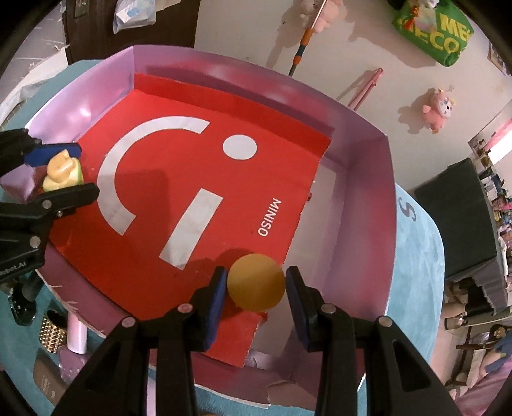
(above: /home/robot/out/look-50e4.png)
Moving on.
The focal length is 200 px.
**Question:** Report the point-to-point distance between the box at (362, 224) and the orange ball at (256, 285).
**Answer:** 0.095 metres.

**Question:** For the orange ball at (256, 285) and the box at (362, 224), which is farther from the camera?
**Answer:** The box.

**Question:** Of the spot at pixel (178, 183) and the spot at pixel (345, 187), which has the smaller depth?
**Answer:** The spot at pixel (178, 183).

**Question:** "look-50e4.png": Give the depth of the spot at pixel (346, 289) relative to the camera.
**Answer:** 0.119 metres.

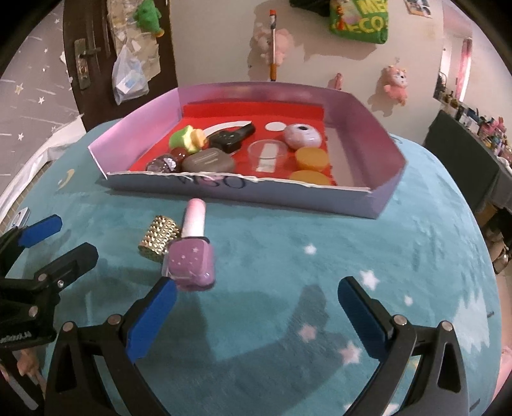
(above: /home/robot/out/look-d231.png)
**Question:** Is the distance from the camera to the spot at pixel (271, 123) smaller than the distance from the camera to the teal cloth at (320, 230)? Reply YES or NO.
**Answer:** NO.

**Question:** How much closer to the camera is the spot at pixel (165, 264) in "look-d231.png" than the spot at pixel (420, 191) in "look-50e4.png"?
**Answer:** 0.906 metres.

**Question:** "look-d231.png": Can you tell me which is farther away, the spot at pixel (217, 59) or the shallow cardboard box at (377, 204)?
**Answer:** The spot at pixel (217, 59).

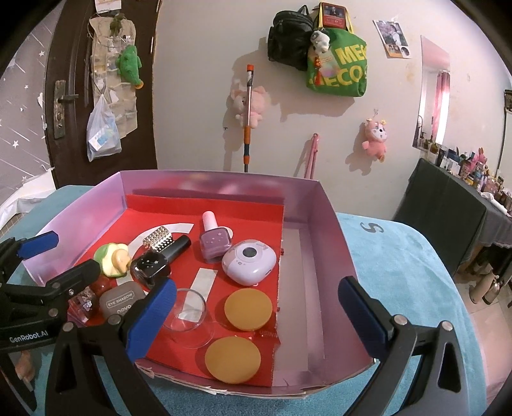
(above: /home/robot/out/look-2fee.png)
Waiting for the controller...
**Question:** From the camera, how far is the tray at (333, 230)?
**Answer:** 0.169 metres.

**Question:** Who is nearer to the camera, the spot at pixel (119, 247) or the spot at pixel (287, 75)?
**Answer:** The spot at pixel (119, 247).

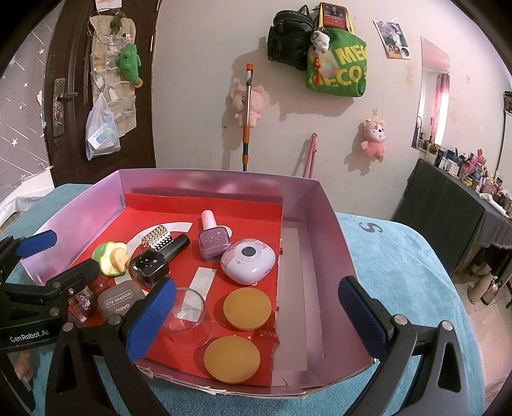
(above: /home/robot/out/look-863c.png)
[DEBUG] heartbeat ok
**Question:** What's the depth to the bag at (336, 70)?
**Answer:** 0.671 metres.

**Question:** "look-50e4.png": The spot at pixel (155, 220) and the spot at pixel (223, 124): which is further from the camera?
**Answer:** The spot at pixel (223, 124).

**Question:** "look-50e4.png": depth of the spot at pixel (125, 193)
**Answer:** 0.138 metres.

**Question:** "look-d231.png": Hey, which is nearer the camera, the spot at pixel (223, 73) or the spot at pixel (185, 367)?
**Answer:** The spot at pixel (185, 367).

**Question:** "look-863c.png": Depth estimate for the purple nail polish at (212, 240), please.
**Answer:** 0.208 metres.

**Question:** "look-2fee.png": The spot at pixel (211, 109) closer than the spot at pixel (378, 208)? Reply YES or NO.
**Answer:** YES.

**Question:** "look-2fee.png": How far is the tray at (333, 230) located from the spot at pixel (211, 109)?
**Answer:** 1.149 metres.

